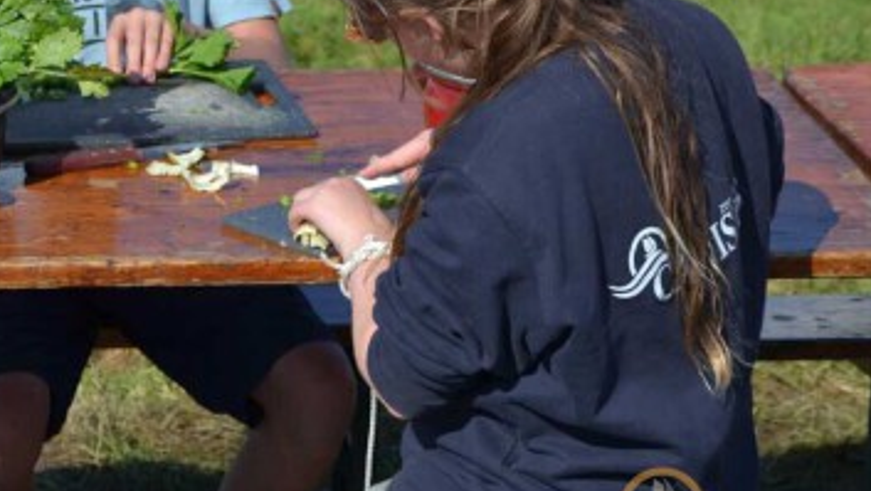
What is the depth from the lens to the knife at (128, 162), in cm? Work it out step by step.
Opposite edges: (23, 167), (213, 150)
Real size parallel to the image plane ~ 27.1 cm
Size in the image = sqrt((213 - 23)**2 + (167 - 150)**2) = 191 px
Focal length ~ 2510 px
Depth = focal length * real size / size in the image = 2510 * 27.1 / 191 = 356.1 cm
